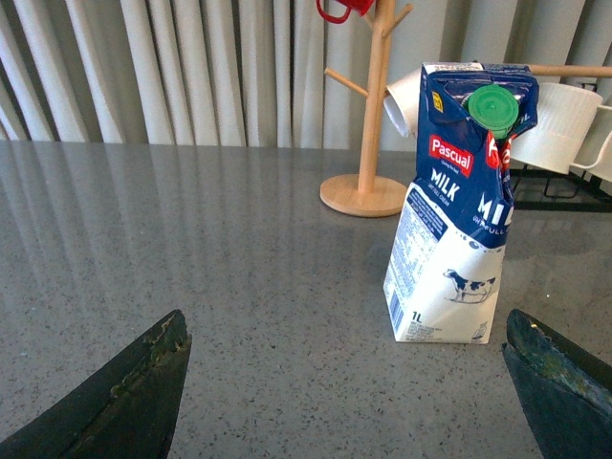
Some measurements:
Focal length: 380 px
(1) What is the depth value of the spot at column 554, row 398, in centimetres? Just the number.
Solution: 8.1
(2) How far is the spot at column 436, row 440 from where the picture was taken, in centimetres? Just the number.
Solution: 23.3
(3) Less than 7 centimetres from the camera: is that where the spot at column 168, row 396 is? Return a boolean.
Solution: false
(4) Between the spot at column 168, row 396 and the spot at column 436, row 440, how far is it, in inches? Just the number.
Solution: 8.0
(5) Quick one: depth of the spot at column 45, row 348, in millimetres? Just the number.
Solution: 284
